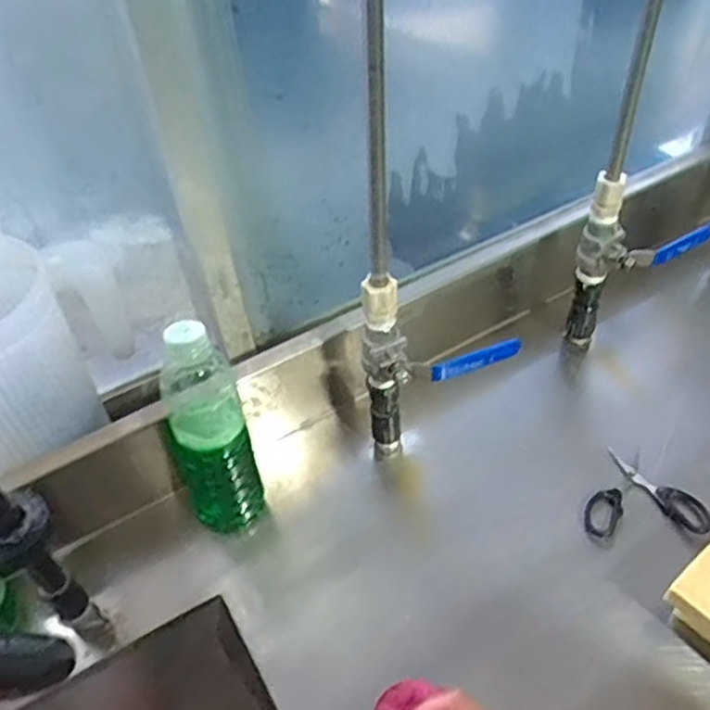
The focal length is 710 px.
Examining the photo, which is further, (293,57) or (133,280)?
(133,280)

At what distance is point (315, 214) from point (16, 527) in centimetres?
38.0

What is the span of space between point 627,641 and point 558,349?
325 mm

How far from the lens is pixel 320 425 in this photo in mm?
712

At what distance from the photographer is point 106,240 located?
0.624 m

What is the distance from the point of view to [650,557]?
594mm

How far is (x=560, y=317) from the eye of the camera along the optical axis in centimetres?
77.3

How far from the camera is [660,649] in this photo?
0.547 metres

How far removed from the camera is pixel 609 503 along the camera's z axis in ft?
2.059

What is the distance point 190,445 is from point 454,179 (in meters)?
0.397

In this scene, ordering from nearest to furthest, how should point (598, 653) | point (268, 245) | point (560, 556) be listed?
point (598, 653), point (560, 556), point (268, 245)

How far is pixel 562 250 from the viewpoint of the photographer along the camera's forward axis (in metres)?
0.733

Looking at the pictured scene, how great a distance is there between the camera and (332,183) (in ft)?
2.195

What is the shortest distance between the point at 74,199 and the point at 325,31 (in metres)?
0.248

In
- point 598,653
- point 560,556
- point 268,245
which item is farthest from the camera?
point 268,245

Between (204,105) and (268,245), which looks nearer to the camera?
(204,105)

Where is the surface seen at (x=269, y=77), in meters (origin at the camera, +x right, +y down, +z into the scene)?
(-0.070, -0.228, 0.581)

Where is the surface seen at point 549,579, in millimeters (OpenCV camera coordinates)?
(163, 189, 594)

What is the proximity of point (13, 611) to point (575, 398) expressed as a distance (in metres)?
0.568

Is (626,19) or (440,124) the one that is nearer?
(626,19)

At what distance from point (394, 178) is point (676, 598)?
448 millimetres

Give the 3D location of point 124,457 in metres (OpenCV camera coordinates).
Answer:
(-0.212, 0.094, 0.650)

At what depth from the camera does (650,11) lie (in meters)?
0.543
